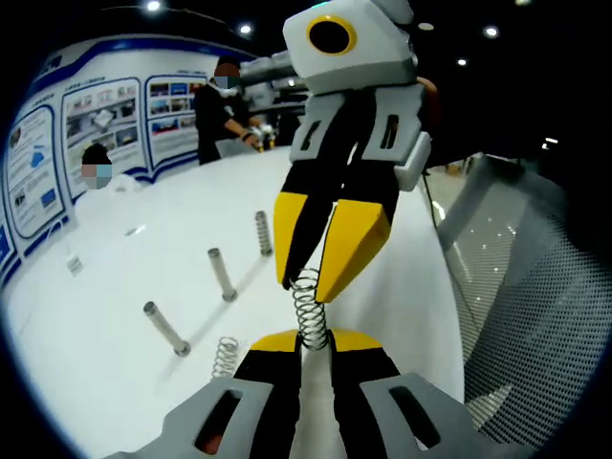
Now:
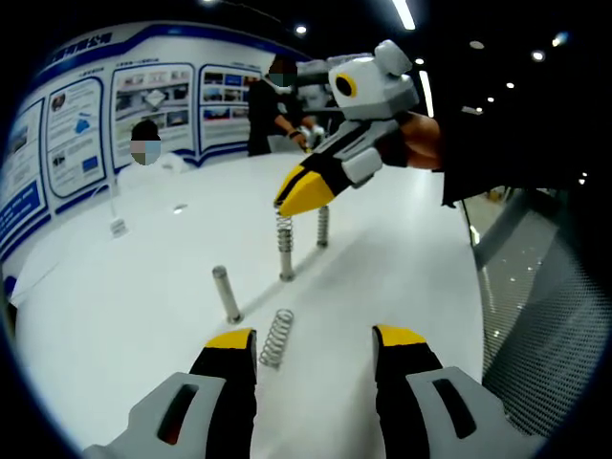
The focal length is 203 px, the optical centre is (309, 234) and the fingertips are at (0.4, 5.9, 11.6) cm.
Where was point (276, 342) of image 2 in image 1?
[223, 373]
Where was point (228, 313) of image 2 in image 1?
[173, 346]
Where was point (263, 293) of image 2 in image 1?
[208, 317]
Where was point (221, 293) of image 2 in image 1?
[159, 328]
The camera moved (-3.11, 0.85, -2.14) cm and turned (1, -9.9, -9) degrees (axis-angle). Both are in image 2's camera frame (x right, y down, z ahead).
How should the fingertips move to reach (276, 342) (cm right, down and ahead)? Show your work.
Match in image 1: (223, 373)
Lens distortion: too large to triangulate
Depth ≈ 14.4 cm
Right of the camera ≈ -2.6 cm
Down from the camera ≈ 8.6 cm
From the fingertips = (right, down, depth) - fingertips = (-2.6, 8.6, 14.4) - (0.4, 5.9, 11.6) = (-3.0, 2.7, 2.8) cm
Between the fingers? no
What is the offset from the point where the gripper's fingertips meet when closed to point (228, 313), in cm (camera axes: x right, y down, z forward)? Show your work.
Match in image 1: (173, 346)
Lens distortion: too large to triangulate
Depth ≈ 16.0 cm
Right of the camera ≈ -7.3 cm
Down from the camera ≈ 6.9 cm
From the fingertips = (right, down, depth) - fingertips = (-7.3, 6.9, 16.0) - (0.4, 5.9, 11.6) = (-7.7, 1.0, 4.4) cm
Between the fingers? no
